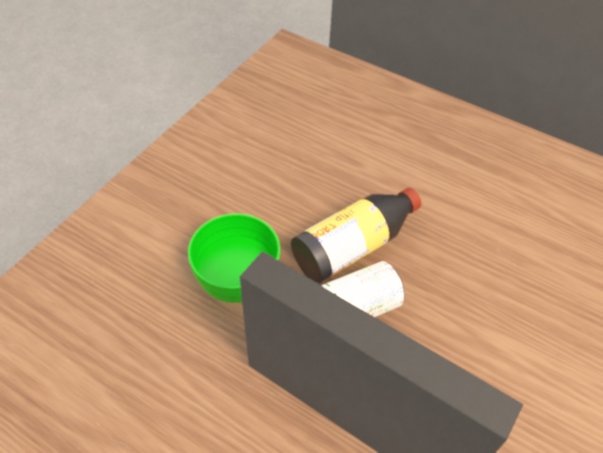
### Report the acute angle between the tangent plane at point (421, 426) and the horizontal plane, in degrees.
Around 90 degrees.

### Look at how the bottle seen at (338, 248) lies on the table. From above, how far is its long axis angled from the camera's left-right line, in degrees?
Around 36 degrees.

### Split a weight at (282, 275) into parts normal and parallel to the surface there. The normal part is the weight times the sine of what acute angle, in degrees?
Around 90 degrees.

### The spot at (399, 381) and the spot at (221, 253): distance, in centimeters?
Around 32.0 cm.

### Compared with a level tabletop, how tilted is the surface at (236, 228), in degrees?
Around 80 degrees.

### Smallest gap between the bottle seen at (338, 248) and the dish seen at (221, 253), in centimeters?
Around 1.5 cm.

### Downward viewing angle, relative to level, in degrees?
Around 52 degrees.

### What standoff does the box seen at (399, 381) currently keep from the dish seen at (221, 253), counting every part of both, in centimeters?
Around 5.1 cm.

